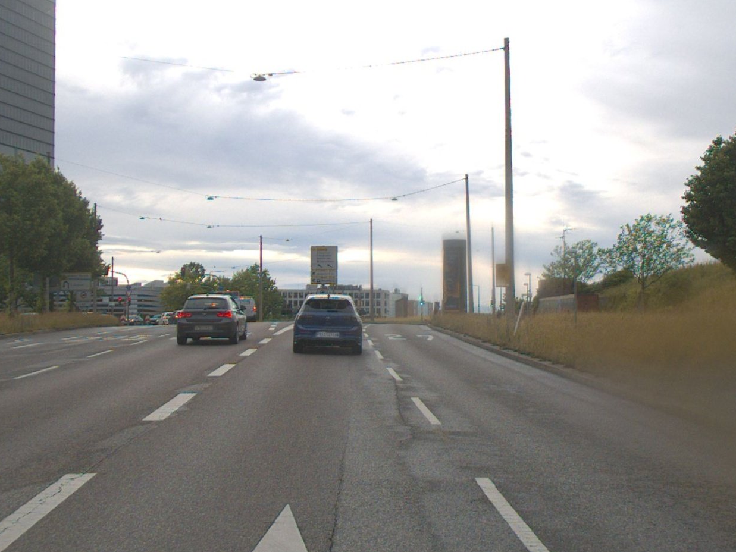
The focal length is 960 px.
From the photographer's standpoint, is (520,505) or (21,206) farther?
(21,206)

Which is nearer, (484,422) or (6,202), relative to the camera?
(484,422)

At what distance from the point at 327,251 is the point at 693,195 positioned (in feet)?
139

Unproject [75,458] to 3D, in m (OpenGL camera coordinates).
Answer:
(-2.50, -1.49, -8.25)

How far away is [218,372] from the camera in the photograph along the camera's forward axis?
55.3ft

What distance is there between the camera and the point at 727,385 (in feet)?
39.8

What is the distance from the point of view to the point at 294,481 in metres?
7.30

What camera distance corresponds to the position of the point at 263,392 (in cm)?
1359

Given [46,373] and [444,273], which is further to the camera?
[444,273]

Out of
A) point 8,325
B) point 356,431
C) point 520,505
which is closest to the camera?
point 520,505

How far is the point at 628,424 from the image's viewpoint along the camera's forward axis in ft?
35.5

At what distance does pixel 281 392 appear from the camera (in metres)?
13.7

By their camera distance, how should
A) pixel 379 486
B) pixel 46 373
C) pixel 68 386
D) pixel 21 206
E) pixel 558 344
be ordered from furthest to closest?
pixel 21 206 > pixel 558 344 > pixel 46 373 > pixel 68 386 > pixel 379 486

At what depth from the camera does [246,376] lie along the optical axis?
1616 centimetres

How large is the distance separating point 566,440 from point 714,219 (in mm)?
28265

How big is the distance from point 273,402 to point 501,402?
3.01 meters

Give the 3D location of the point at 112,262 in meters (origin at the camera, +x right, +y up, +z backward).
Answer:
(-19.78, 1.01, -74.59)

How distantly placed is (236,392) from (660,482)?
7.40 metres

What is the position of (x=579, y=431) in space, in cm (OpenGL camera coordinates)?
(220, -154, -996)

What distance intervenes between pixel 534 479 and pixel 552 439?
6.59 ft

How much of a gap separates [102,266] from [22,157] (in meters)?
24.5

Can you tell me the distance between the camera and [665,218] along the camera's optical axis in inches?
1877

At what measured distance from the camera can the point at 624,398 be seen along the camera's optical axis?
44.7ft
